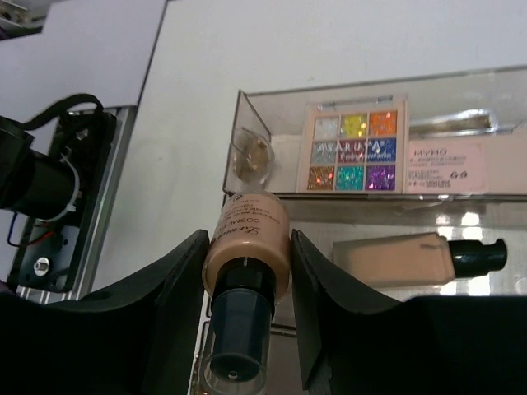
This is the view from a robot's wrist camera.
To make the flat multicolour glitter eyeshadow palette at <353, 144> bump the dark cap at <471, 258> by a sideways shove, should the shove go leftward or rightward, as the camera sees it? rightward
Which direction, left or right, would the flat multicolour glitter eyeshadow palette at <353, 144> need to go to end up on the other side of the dark cap at <471, 258> as seen by the camera? right
